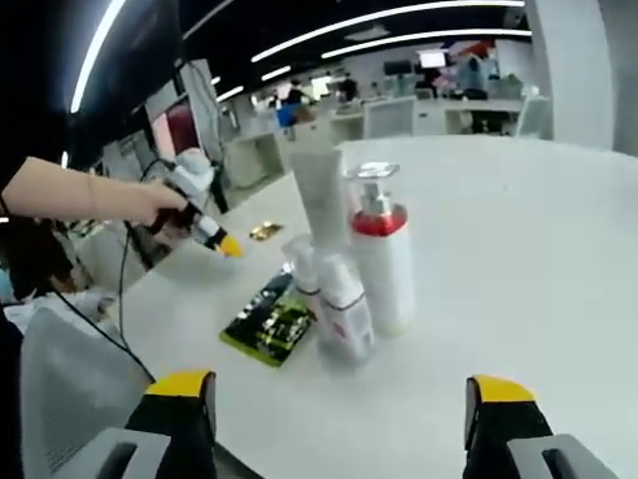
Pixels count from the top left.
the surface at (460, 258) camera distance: 330 mm
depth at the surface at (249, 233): 579 mm
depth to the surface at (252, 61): 4397 mm
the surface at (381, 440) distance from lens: 167 mm
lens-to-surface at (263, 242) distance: 523 mm
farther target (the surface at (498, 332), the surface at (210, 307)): The surface at (210, 307)
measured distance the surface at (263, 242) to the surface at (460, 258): 355 mm
